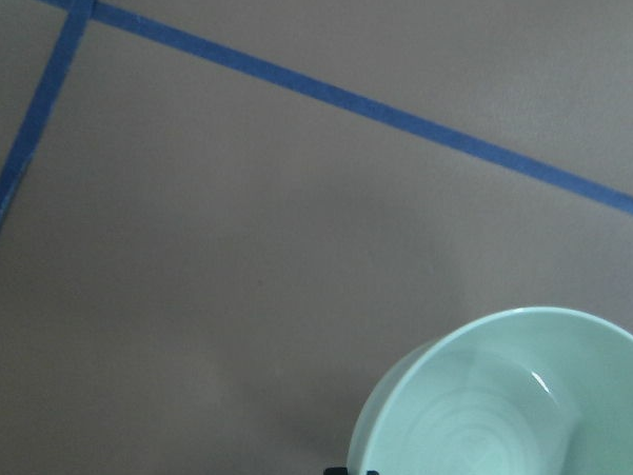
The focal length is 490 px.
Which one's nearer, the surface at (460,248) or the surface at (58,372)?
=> The surface at (58,372).
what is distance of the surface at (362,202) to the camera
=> 241mm.
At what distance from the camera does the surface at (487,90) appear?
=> 260mm.
